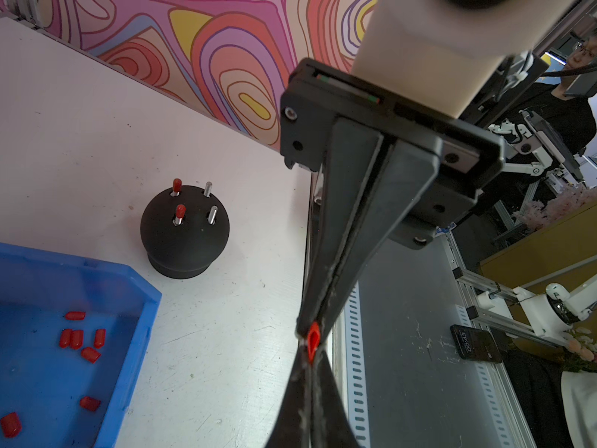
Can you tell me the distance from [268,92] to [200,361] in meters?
0.580

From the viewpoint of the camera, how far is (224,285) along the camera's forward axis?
1.370 feet

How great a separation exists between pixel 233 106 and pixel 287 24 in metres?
0.237

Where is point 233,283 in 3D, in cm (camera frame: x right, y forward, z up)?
(-10.9, 42.6, -9.2)

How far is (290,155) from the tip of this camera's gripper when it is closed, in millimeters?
97

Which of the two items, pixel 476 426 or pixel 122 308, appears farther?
pixel 476 426

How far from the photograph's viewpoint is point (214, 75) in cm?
63.4

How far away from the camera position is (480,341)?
609 millimetres

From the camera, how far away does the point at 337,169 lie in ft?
0.319

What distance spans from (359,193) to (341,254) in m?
0.023

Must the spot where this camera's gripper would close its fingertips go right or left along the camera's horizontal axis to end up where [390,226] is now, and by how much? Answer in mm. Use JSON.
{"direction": "right", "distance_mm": 31}

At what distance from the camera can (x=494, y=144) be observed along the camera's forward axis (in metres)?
0.105

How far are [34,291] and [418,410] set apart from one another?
581 millimetres

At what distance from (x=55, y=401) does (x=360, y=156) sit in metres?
0.384

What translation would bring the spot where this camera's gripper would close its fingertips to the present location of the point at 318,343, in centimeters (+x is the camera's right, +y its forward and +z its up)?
(0.3, -0.6, 0.9)

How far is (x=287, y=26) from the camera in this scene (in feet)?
1.788

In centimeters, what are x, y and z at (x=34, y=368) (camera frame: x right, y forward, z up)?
(-28.2, 28.2, -14.5)

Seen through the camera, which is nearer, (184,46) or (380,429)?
(380,429)

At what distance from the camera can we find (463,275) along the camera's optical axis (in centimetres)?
73.0

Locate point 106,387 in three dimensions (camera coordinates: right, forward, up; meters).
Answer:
(-0.218, 0.297, -0.175)

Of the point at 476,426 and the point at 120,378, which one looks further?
the point at 476,426

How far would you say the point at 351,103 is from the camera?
10.3 cm

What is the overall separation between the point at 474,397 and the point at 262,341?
18.93 inches

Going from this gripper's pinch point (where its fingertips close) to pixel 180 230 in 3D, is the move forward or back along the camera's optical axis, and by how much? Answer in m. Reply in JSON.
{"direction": "forward", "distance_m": 0.234}

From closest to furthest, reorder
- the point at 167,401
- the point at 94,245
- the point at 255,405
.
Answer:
the point at 167,401
the point at 255,405
the point at 94,245

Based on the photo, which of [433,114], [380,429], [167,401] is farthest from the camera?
[380,429]

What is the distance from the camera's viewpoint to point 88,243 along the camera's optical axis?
0.367 m
